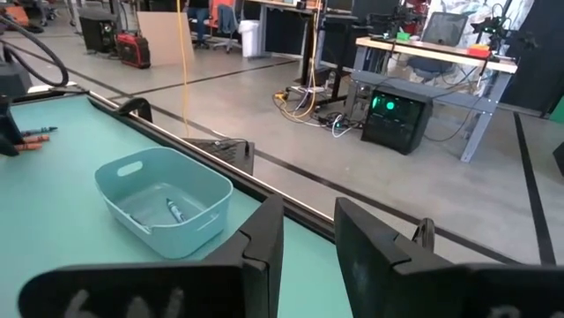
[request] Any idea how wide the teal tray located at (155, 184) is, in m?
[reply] ~0.111 m
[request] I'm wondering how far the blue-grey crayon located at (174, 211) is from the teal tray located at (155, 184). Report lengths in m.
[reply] ~0.065 m
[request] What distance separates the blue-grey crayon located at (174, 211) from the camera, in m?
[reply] ~0.363 m
